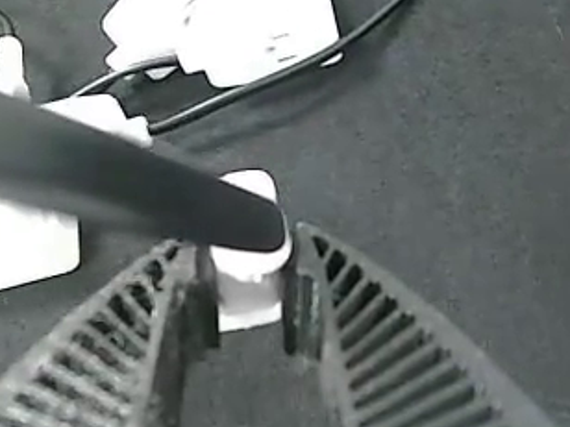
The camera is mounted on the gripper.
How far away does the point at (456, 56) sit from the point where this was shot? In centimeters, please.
28.6 centimeters
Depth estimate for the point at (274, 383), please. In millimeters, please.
250 millimeters
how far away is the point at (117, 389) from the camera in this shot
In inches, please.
3.9 inches
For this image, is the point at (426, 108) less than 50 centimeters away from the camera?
yep
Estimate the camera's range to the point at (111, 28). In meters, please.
0.299 meters
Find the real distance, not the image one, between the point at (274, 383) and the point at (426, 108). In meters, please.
0.103 meters
